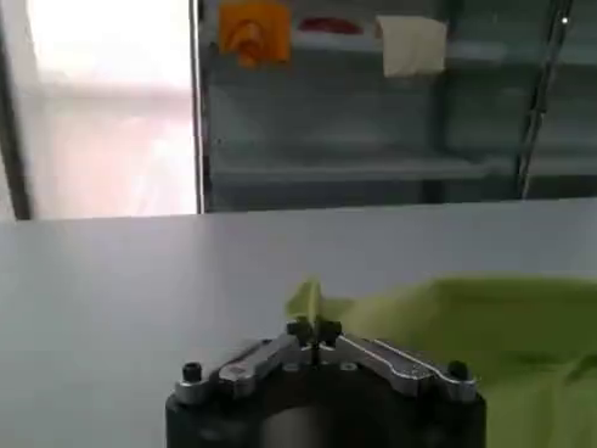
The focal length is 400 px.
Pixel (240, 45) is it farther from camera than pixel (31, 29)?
no

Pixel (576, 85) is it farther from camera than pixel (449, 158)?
yes

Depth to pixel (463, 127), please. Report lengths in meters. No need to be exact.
approximately 1.5 m

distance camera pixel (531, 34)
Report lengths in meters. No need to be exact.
approximately 1.5 m

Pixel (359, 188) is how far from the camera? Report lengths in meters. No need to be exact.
approximately 1.6 m

